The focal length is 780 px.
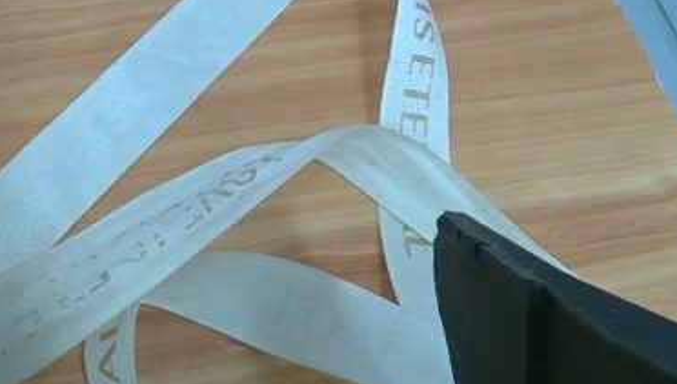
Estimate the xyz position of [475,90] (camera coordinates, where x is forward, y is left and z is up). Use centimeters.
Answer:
(25.3, -4.2, 3.3)

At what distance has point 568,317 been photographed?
3.87 inches

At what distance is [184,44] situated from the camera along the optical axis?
222 mm

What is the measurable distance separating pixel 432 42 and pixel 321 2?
0.038 metres

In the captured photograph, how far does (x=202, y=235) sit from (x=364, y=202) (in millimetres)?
60

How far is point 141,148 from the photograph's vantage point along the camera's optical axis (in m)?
0.206

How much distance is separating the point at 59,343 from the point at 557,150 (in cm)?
16.4

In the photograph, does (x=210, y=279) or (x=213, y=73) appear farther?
(x=213, y=73)

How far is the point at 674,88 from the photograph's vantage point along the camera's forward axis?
330mm

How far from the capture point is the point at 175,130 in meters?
0.211

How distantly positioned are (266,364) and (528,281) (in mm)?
100

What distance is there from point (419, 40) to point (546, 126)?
5.4cm

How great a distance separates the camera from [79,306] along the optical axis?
160 millimetres

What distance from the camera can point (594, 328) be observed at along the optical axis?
0.311ft

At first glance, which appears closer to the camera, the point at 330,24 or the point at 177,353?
the point at 177,353

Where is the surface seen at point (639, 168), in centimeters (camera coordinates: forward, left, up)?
(26.3, -9.5, 0.8)

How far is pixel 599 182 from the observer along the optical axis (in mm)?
255

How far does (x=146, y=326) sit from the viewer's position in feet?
0.620

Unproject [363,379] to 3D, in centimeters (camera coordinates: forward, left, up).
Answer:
(18.0, -0.5, -4.1)

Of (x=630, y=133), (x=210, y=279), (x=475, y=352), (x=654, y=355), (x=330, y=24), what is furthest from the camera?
(x=630, y=133)

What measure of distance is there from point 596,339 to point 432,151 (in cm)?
13.2

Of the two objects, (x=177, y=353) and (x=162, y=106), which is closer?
(x=177, y=353)

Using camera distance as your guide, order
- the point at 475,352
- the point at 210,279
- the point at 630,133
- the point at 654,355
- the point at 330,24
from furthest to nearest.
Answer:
1. the point at 630,133
2. the point at 330,24
3. the point at 210,279
4. the point at 475,352
5. the point at 654,355
